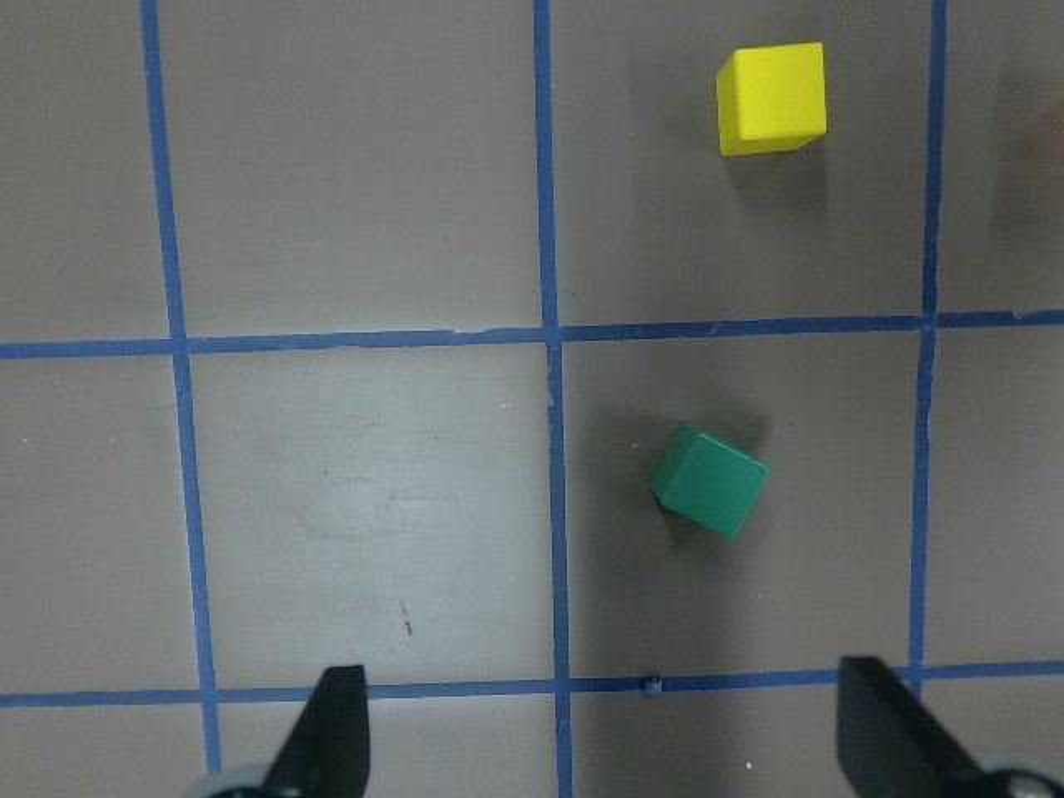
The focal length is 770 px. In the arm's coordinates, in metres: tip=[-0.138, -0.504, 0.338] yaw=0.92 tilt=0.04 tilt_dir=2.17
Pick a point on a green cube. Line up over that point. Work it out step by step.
Green cube: at (710, 482)
Going straight down, the gripper lands at: (554, 448)
Offset right in the picture ≈ 0.091 m
Offset up in the picture ≈ -0.015 m
Picture right, in the arm's axes = (cos(yaw), sin(yaw)) = (cos(0.92), sin(0.92)) = (0.606, 0.796)
Picture up, in the arm's axes = (-sin(yaw), cos(yaw)) = (-0.796, 0.606)
Move = offset right × picture right + offset up × picture up = 0.091 × (0.606, 0.796) + (-0.015) × (-0.796, 0.606) = (0.067, 0.063) m
Goal = tip + move = (-0.138, -0.504) + (0.067, 0.063) = (-0.071, -0.441) m
Length of the move = √(0.067² + 0.063²) = 0.092 m
Lined up already (within 0.02 m)? 0.092 ≥ 0.02, so no
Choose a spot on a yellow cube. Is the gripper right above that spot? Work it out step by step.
Yellow cube: at (770, 87)
Going straight down, the gripper lands at: (554, 448)
Offset right in the picture ≈ 0.124 m
Offset up in the picture ≈ 0.209 m
Picture right, in the arm's axes = (cos(yaw), sin(yaw)) = (cos(0.92), sin(0.92)) = (0.606, 0.796)
Picture up, in the arm's axes = (-sin(yaw), cos(yaw)) = (-0.796, 0.606)
Move = offset right × picture right + offset up × picture up = 0.124 × (0.606, 0.796) + 0.209 × (-0.796, 0.606) = (-0.091, 0.225) m
Goal = tip + move = (-0.138, -0.504) + (-0.091, 0.225) = (-0.229, -0.279) m
Length of the move = √((-0.091)² + 0.225²) = 0.243 m
Lined up (within 0.02 m)? 0.243 ≥ 0.02, so no
